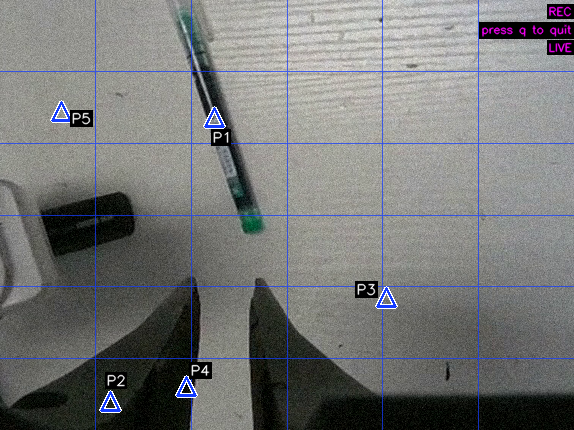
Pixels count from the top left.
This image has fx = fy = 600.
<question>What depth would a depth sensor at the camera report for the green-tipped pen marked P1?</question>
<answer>about 0.291 m</answer>
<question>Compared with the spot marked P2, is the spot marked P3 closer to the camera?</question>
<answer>no</answer>
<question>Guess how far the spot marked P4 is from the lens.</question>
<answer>about 0.110 m</answer>
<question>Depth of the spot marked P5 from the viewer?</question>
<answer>about 0.324 m</answer>
